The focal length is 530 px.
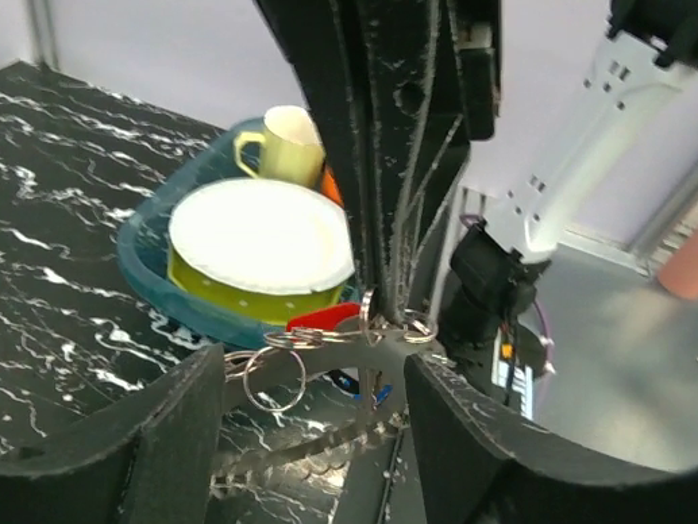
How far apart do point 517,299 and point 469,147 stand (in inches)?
13.64

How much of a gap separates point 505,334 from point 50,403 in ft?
1.608

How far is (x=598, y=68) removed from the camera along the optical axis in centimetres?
42.7

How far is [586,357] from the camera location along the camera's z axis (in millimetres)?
647

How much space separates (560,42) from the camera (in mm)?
717

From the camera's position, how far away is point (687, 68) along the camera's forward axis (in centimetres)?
39.5

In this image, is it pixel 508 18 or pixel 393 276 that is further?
pixel 508 18

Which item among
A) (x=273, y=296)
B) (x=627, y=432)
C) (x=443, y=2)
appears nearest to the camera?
(x=443, y=2)

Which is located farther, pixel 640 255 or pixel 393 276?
pixel 640 255

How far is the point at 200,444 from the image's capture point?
0.108m

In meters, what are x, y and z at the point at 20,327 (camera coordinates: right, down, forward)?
(-0.319, 0.064, 0.492)

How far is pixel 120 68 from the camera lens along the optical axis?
873mm

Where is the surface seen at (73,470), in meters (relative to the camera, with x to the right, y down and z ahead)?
(-0.032, 0.024, 0.057)

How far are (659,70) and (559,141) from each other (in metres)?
0.086

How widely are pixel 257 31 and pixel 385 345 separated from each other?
714 mm

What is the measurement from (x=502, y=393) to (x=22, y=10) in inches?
35.97

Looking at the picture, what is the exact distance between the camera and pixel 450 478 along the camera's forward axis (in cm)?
8.3

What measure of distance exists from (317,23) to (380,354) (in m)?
0.108

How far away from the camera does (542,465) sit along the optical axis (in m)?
0.066

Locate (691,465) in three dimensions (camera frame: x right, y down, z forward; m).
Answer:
(0.022, 0.013, 0.034)

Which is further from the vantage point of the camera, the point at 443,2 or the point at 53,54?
the point at 53,54

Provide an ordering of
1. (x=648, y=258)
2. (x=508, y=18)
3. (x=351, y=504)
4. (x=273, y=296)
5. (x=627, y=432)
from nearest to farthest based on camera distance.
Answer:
(x=351, y=504)
(x=273, y=296)
(x=627, y=432)
(x=508, y=18)
(x=648, y=258)

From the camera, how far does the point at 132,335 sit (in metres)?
0.516
